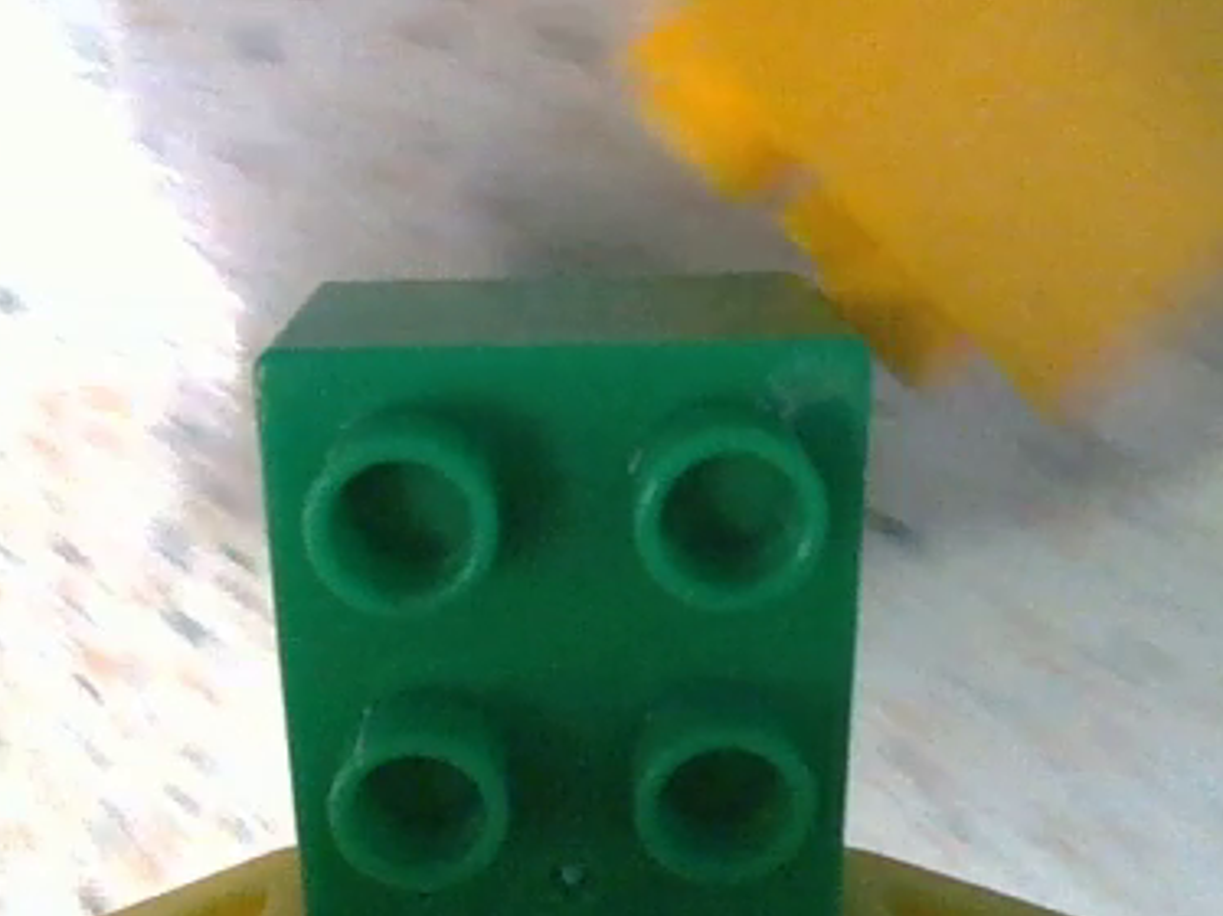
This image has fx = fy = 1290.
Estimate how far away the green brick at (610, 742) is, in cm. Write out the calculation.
Actual size ≈ 3.2 cm
Edge pixels: (292, 742), (845, 742)
Apparent size = 845 - 292 = 553 px
Distance = focal length × actual size / apparent size = 1290 × 3.2 / 553 = 7.5 cm
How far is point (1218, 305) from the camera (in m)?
0.10
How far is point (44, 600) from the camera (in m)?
0.11
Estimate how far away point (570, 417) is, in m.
0.07
